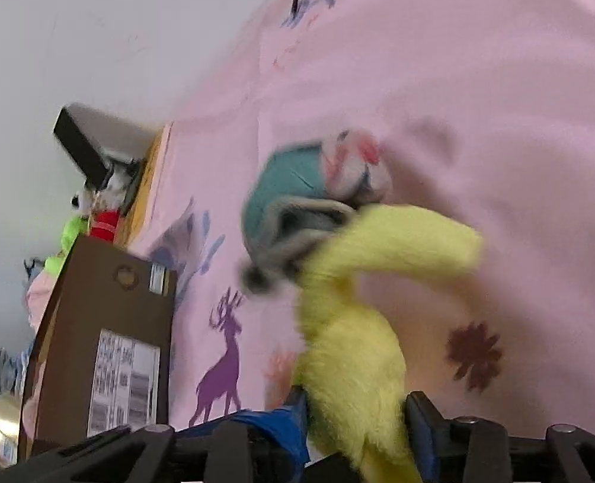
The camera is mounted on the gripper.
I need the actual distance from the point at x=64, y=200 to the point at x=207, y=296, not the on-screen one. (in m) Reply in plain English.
The direct distance between the point at x=64, y=200 and the point at x=207, y=296 works out to 0.703 m.

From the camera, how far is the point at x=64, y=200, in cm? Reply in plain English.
The point at x=64, y=200 sits 87.5 cm from the camera.

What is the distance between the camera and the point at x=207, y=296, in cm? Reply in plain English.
In camera coordinates, the point at x=207, y=296 has a depth of 34.7 cm.

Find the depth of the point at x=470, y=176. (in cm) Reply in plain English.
The range from the camera to the point at x=470, y=176 is 17.6 cm.

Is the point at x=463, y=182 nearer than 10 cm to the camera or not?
No.

